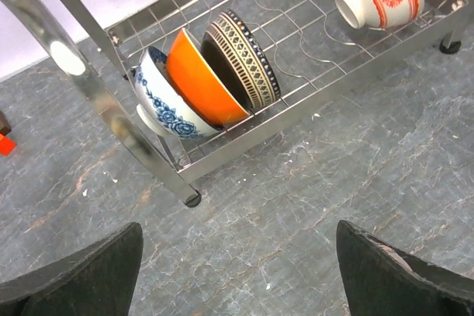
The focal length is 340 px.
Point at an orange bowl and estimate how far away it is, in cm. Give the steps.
Location: (197, 85)
Edge pixels: (172, 45), (228, 123)
Size in the image = sqrt((228 - 172)**2 + (123 - 45)**2) = 96 px
Real size ~ 9.7 cm
Depth = focal length * real size / size in the image = 340 * 9.7 / 96 = 34.4 cm
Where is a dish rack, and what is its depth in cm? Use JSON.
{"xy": [325, 56], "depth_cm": 46.4}
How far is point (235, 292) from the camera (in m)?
0.364
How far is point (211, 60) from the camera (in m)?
0.347
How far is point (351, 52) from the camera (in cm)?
45.5
